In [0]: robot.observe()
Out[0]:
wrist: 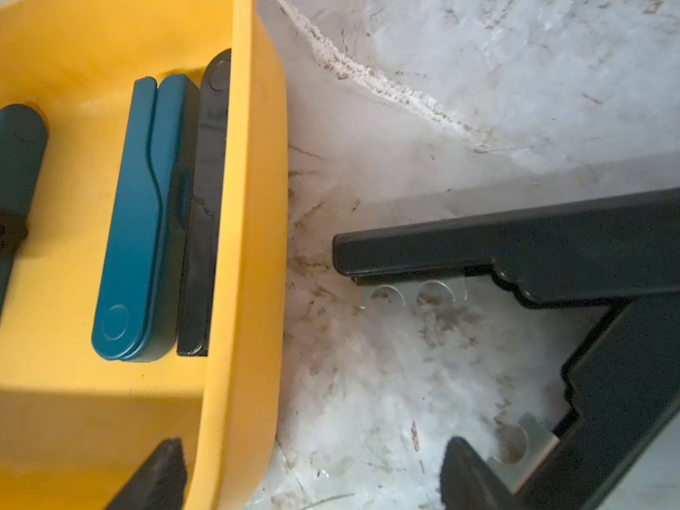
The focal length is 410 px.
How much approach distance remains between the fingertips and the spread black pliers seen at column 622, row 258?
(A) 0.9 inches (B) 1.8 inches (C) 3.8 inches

B

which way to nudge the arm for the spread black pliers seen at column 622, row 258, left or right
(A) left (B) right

B

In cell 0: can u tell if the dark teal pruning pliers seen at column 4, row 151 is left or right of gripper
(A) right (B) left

B

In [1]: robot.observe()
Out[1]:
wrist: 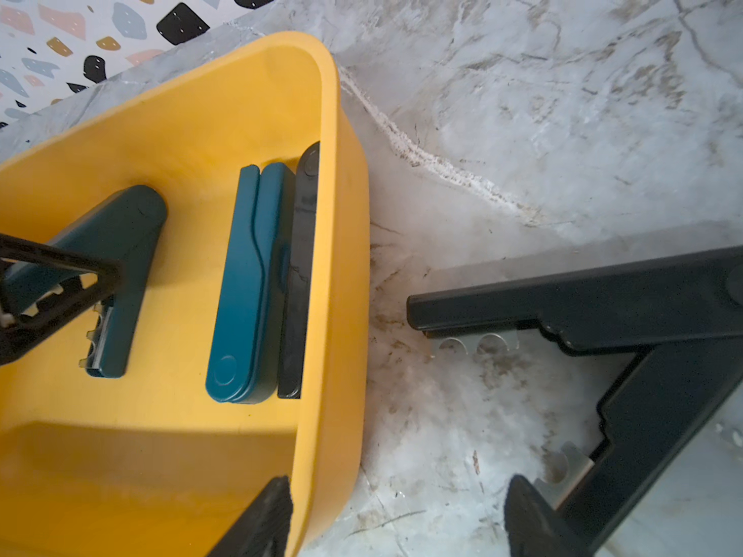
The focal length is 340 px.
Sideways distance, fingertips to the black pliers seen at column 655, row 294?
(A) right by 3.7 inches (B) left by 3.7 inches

A

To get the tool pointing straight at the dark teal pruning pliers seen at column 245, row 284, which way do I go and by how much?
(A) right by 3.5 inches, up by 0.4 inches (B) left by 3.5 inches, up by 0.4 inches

B

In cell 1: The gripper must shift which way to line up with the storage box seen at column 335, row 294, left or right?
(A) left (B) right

A

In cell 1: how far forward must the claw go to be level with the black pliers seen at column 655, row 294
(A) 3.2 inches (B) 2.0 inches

B

